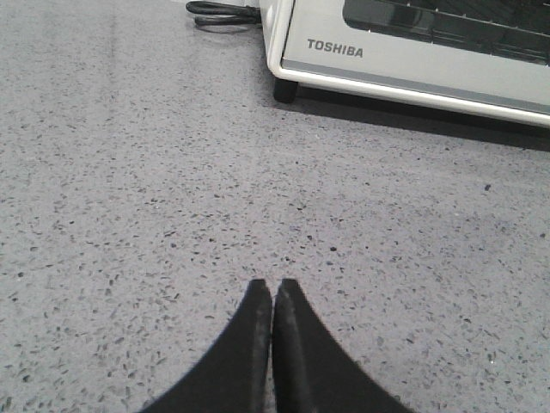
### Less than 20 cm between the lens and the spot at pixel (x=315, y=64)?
No.

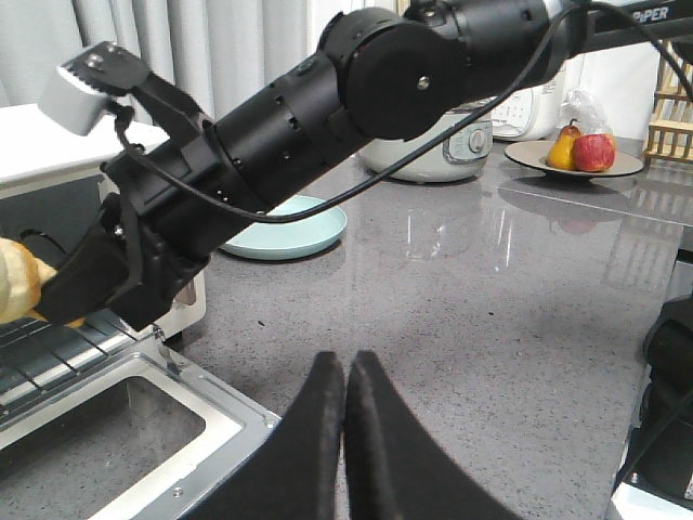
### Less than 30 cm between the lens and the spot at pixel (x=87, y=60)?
Yes.

